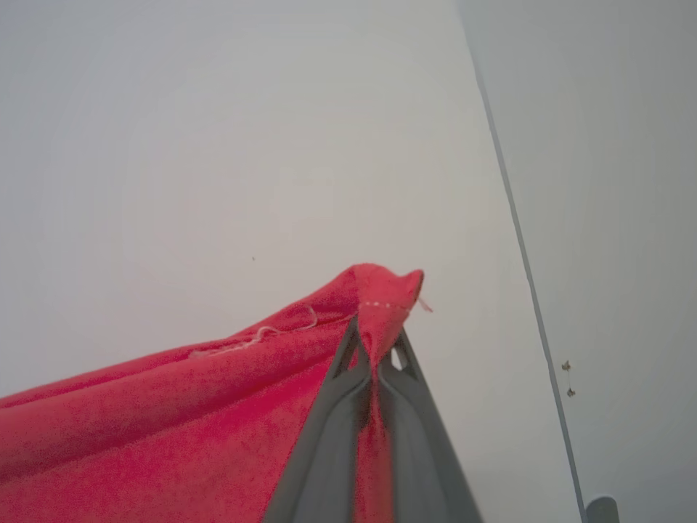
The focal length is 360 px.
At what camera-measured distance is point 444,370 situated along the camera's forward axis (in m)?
0.39

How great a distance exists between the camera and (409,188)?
406 millimetres

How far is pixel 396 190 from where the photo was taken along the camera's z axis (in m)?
0.41

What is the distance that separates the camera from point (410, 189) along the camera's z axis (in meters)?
0.41
